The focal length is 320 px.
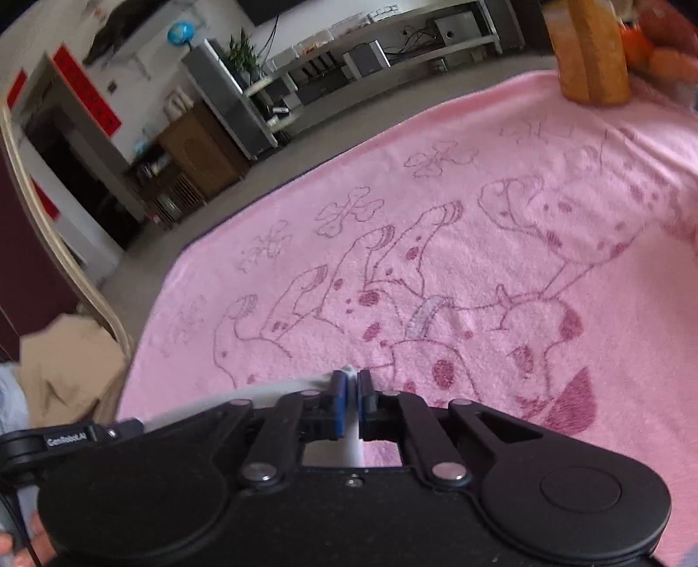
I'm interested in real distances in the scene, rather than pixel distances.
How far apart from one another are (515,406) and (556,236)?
0.105 metres

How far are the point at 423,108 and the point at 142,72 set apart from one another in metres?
1.993

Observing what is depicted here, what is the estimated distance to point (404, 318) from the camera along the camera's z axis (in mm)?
178

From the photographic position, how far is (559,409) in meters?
0.108

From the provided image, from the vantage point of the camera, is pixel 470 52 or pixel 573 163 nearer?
pixel 573 163

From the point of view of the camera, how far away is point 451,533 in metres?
0.041

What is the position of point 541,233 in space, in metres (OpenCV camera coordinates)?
(0.111, -0.041, 0.168)

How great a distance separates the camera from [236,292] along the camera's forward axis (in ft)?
0.946

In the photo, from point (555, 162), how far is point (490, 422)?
0.220m

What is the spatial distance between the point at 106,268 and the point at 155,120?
1.857 metres

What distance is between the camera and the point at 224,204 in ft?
5.911

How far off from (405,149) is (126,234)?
385.6 cm

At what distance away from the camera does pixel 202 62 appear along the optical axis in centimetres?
143.2

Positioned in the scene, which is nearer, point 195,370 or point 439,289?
point 439,289

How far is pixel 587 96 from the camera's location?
0.206 metres

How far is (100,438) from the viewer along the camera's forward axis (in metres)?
0.146

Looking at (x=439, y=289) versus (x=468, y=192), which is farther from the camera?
(x=468, y=192)

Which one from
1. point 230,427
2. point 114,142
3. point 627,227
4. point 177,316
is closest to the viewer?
point 230,427

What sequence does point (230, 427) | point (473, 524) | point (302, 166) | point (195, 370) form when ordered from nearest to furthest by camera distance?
point (473, 524), point (230, 427), point (195, 370), point (302, 166)

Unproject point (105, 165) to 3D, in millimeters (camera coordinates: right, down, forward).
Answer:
(-2463, -1351, 2279)

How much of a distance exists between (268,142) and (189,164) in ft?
1.806

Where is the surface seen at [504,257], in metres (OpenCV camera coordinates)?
(0.085, -0.026, 0.172)

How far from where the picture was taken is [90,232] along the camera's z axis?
252.6 cm
